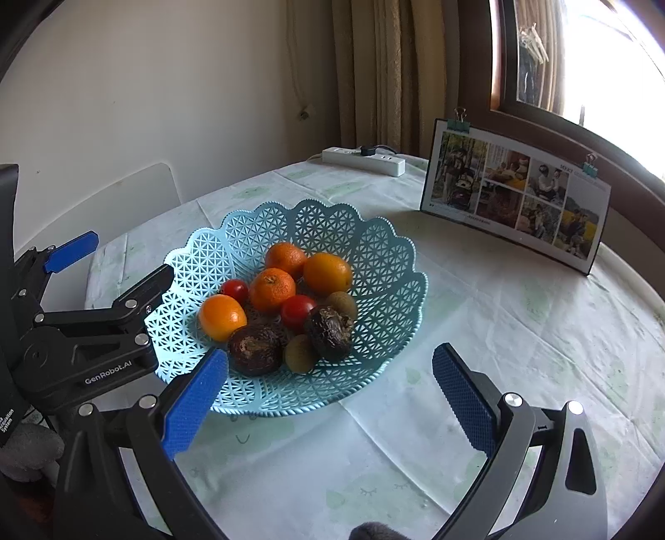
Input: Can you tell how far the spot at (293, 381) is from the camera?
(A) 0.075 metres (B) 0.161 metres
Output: B
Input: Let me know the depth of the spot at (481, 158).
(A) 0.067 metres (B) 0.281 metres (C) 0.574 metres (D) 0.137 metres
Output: B
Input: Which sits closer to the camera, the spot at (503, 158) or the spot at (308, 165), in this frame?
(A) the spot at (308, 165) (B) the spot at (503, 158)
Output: B
